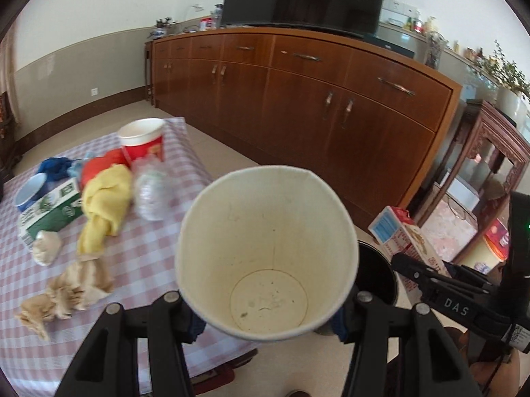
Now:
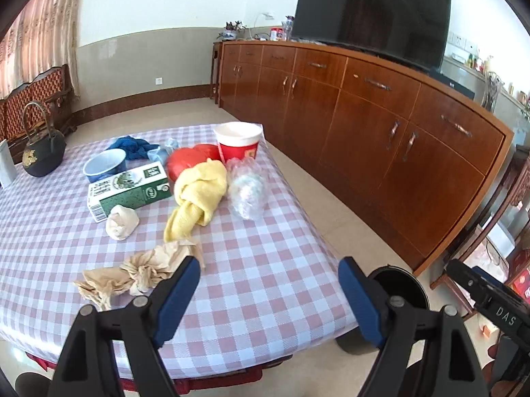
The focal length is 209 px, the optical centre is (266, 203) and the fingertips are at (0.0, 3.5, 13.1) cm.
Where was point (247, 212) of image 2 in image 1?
[151, 213]
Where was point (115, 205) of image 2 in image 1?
[38, 231]
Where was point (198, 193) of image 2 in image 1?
[102, 202]
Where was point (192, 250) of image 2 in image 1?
[97, 264]
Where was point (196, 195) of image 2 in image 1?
[100, 206]
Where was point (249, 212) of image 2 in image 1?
[153, 213]
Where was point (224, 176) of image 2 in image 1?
[126, 179]
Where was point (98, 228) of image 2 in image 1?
[32, 258]
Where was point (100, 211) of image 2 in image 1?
[29, 240]
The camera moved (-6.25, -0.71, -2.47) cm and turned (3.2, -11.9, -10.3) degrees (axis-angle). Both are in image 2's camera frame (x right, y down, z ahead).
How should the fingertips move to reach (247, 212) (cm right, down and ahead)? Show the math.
In image 1: (151, 213)
Lens distortion: too large to triangulate
Depth: about 25.5 cm
Right of the camera = (x - centre x) * depth / focal length = (247 - 266) * 25.5 / 209 = -2.3 cm
Down from the camera = (y - centre y) * depth / focal length = (212 - 203) * 25.5 / 209 = 1.1 cm
From the fingertips = (right, down, depth) - fingertips = (-2.3, 1.1, 25.5) - (0.0, 3.5, 13.1) = (-2.3, -2.4, 12.4) cm
Would closing now pinch that exact spot? no
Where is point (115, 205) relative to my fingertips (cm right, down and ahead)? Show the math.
In image 1: (38, 231)
Lens distortion: too large to triangulate
Depth: about 23.6 cm
Right of the camera: about -21.1 cm
Down from the camera: about 0.3 cm
From the fingertips = (right, down, depth) - fingertips = (-21.1, 0.3, 23.6) - (0.0, 3.5, 13.1) = (-21.1, -3.2, 10.5) cm
Would closing now pinch that exact spot? no
